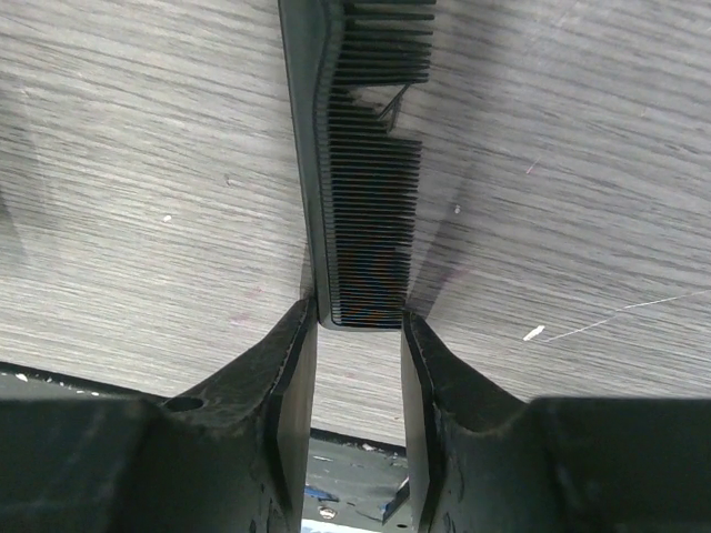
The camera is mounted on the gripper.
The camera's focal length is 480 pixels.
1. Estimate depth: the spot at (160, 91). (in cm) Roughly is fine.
10 centimetres
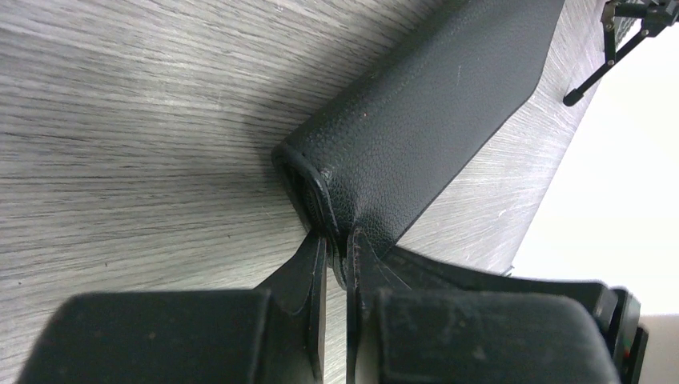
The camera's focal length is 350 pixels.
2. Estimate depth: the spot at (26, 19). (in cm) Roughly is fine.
7 centimetres
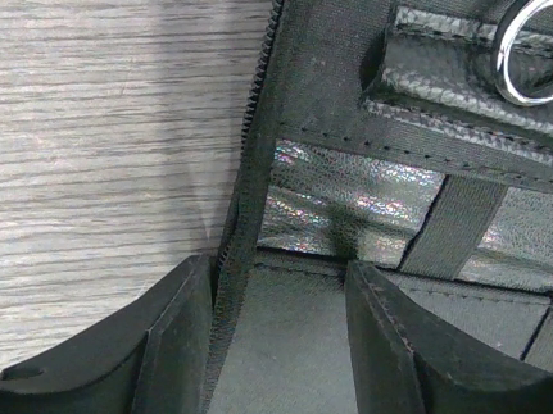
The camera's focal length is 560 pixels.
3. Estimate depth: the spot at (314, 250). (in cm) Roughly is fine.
15 centimetres
